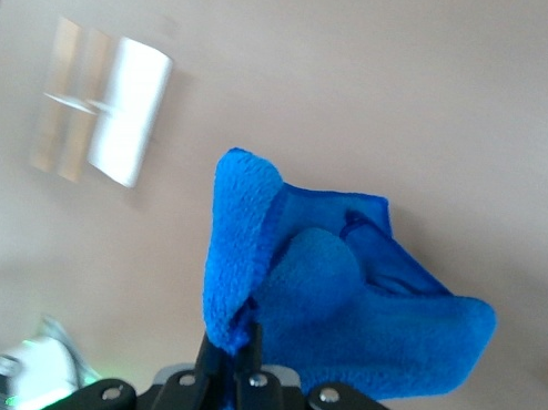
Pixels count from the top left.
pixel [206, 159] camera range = 25.6 inches.
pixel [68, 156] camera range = 34.2 inches.
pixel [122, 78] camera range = 30.1 inches.
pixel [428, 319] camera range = 8.4 inches.
